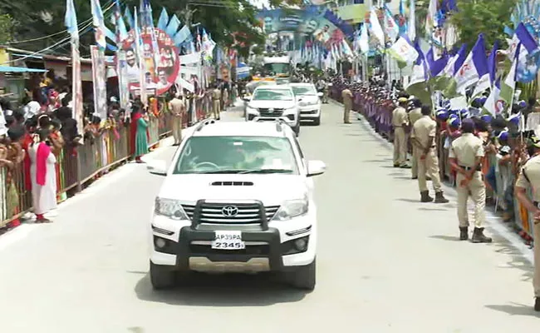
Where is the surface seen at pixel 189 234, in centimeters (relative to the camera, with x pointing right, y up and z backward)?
(-75, -63, -834)

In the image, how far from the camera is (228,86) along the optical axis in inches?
2232

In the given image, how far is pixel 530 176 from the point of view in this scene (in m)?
8.05

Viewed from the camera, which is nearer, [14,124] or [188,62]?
[14,124]

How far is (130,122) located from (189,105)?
517 inches

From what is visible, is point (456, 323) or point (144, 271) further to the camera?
point (144, 271)

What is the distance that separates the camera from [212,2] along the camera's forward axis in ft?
167

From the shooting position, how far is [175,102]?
29078mm

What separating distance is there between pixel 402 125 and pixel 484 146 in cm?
661

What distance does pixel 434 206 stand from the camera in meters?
15.5

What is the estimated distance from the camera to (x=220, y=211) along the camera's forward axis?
8398 mm

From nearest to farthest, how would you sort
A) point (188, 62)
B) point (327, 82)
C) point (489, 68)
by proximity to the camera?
point (489, 68)
point (188, 62)
point (327, 82)

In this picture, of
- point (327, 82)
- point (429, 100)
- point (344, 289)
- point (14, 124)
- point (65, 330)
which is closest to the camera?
point (65, 330)

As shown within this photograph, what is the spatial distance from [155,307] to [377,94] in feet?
89.7

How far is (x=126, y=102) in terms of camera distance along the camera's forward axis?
2408 centimetres

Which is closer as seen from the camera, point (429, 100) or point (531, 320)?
point (531, 320)

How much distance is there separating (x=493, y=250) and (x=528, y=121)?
327cm

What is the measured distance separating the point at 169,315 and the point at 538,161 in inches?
143

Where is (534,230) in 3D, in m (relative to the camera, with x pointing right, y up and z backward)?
(2.44, -0.59, -8.20)

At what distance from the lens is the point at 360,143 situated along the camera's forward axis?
94.3 feet

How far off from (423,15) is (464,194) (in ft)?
151

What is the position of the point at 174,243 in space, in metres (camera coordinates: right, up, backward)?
(-0.90, -0.73, -8.44)

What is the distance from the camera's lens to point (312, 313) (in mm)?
8227
